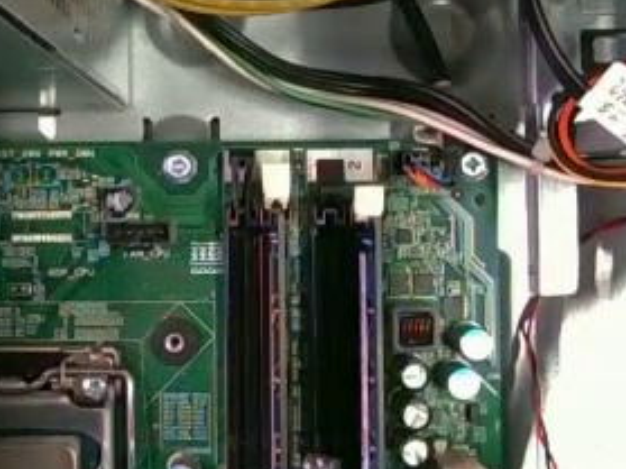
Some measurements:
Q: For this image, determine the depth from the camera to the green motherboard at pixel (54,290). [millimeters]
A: approx. 217 mm
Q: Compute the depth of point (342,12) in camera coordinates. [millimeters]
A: approx. 231 mm
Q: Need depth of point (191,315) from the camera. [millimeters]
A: approx. 220 mm
